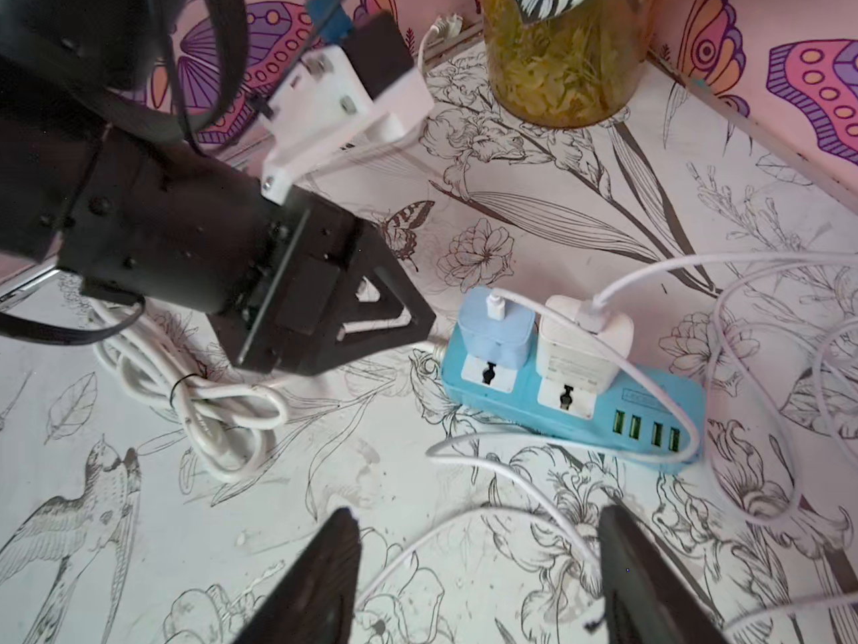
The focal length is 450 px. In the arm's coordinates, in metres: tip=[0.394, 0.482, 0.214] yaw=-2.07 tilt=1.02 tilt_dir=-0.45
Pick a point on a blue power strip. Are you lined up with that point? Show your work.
Blue power strip: at (581, 403)
Spot straight below the gripper: (503, 561)
Gap right in the picture: about 0.048 m
Gap up in the picture: about 0.076 m
Picture right, in the arm's axes = (cos(yaw), sin(yaw)) = (cos(-2.07), sin(-2.07)) = (-0.479, -0.878)
Picture up, in the arm's axes = (-sin(yaw), cos(yaw)) = (0.878, -0.479)
Move = gap right * picture right + gap up * picture up = 0.048 * (-0.479, -0.878) + 0.076 * (0.878, -0.479) = (0.044, -0.079) m
Goal = tip + move = (0.394, 0.482) + (0.044, -0.079) = (0.438, 0.403) m
Length of the move = sqrt(0.044^2 + (-0.079)^2) = 0.090 m
Lined up (within 0.02 m)? 0.090 >= 0.02, so no
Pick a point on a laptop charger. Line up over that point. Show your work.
Laptop charger: at (581, 336)
Spot straight below the gripper: (503, 561)
Gap right in the picture: about 0.044 m
Gap up in the picture: about 0.091 m
Picture right, in the arm's axes = (cos(yaw), sin(yaw)) = (cos(-2.07), sin(-2.07)) = (-0.479, -0.878)
Picture up, in the arm's axes = (-sin(yaw), cos(yaw)) = (0.878, -0.479)
Move = gap right * picture right + gap up * picture up = 0.044 * (-0.479, -0.878) + 0.091 * (0.878, -0.479) = (0.059, -0.082) m
Goal = tip + move = (0.394, 0.482) + (0.059, -0.082) = (0.453, 0.400) m
Length of the move = sqrt(0.059^2 + (-0.082)^2) = 0.101 m
Lined up before the move (within 0.02 m)? 0.101 >= 0.02, so no
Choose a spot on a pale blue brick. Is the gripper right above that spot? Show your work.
Pale blue brick: at (495, 329)
Spot straight below the gripper: (503, 561)
Gap right in the picture: about 0.000 m
Gap up in the picture: about 0.105 m
Picture right, in the arm's axes = (cos(yaw), sin(yaw)) = (cos(-2.07), sin(-2.07)) = (-0.479, -0.878)
Picture up, in the arm's axes = (-sin(yaw), cos(yaw)) = (0.878, -0.479)
Move = gap right * picture right + gap up * picture up = 0.000 * (-0.479, -0.878) + 0.105 * (0.878, -0.479) = (0.092, -0.050) m
Goal = tip + move = (0.394, 0.482) + (0.092, -0.050) = (0.486, 0.432) m
Length of the move = sqrt(0.092^2 + (-0.050)^2) = 0.105 m
Lined up (within 0.02 m)? 0.105 >= 0.02, so no
